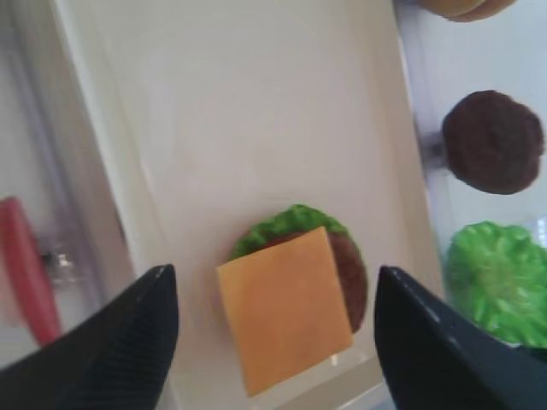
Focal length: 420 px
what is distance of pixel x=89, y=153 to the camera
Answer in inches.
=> 10.4 in
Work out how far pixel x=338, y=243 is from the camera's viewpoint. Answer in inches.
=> 11.7 in
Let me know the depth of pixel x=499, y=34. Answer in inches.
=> 16.6 in
